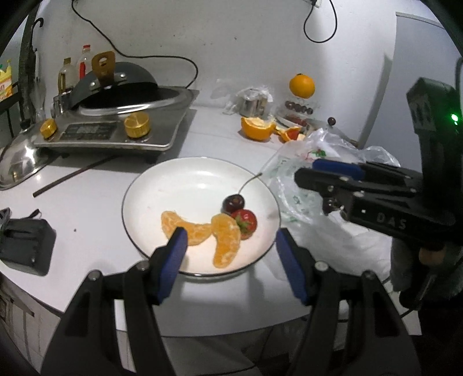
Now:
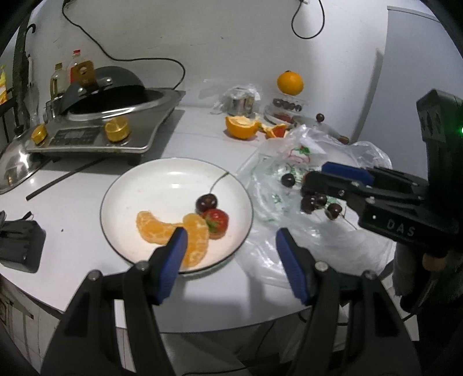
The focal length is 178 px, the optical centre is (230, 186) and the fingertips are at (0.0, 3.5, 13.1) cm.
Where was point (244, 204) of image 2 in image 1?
[270, 204]
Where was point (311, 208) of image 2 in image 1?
[328, 209]
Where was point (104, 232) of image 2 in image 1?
[127, 233]
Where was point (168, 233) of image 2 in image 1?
[198, 234]
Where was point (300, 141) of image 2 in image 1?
[317, 145]
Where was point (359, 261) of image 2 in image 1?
[371, 262]
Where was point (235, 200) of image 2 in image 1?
[260, 201]
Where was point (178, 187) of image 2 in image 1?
[201, 187]
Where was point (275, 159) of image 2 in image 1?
[293, 161]
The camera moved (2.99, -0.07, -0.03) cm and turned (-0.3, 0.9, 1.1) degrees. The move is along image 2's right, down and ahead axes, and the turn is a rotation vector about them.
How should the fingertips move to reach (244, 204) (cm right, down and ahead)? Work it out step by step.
In image 1: (270, 204)
Lens distortion: small
Corrected for the turn = (270, 204) rotated by (0.3, -0.9, -1.1) degrees = (267, 202)
Parallax in x = 267 - 244 = 23 px
Pixels from centre = 267 - 230 = 37 px
Depth = (focal length * move right - pixels from centre * move ahead) / parallax = (178 * 2.99 - 37 * (-0.03)) / 23 = (532.22 - (-1.11)) / 23 = 533.33 / 23 = 23.2 cm
Right of the camera = (x - centre x) * depth / focal length = (244 - 230) * 23.2 / 178 = 1.8 cm
Down from the camera = (y - centre y) * depth / focal length = (204 - 186) * 23.2 / 178 = 2.3 cm
From the fingertips = (right, down, depth) - fingertips = (1.8, 2.3, 23.2) - (0.0, 3.5, 13.1) = (1.8, -1.2, 10.1) cm
Is that point where the fingertips would close? no
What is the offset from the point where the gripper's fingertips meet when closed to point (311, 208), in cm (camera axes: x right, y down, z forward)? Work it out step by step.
In image 1: (328, 209)
Lens distortion: too large to triangulate
Estimated depth ~ 25.9 cm
Right of the camera ~ 12.9 cm
Down from the camera ~ 3.4 cm
From the fingertips = (right, down, depth) - fingertips = (12.9, 3.4, 25.9) - (0.0, 3.5, 13.1) = (12.9, -0.1, 12.8) cm
Is that point where the fingertips would close? no
